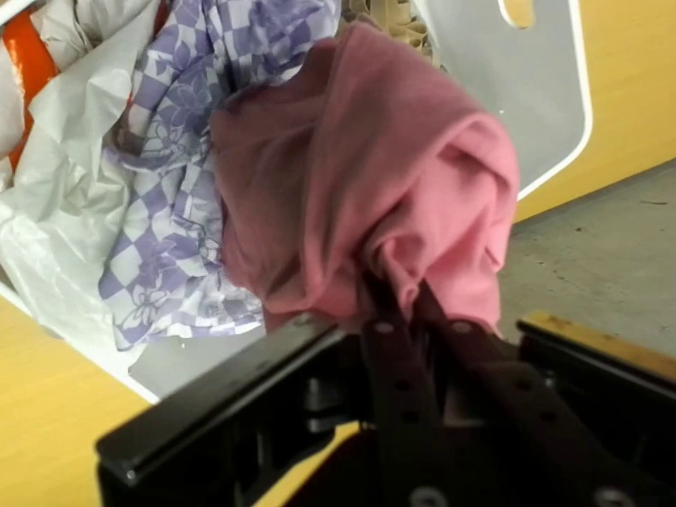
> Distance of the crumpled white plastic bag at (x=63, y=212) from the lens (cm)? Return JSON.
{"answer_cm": 24.2}
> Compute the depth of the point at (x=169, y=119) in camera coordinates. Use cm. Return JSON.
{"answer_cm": 25.5}
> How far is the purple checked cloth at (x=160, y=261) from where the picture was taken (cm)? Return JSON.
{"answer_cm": 26.5}
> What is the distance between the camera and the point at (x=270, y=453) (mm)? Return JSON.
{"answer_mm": 107}
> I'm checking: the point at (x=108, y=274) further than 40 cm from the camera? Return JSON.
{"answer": false}
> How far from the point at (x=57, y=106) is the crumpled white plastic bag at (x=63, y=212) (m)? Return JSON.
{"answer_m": 0.050}
